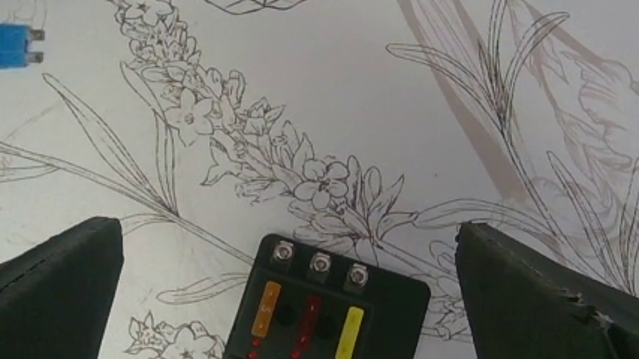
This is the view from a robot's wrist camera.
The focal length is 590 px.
Q: how far is the blue fuse away from the gripper tips
1. 16.6 centimeters
2. 10.2 centimeters
A: 1. 16.6 centimeters
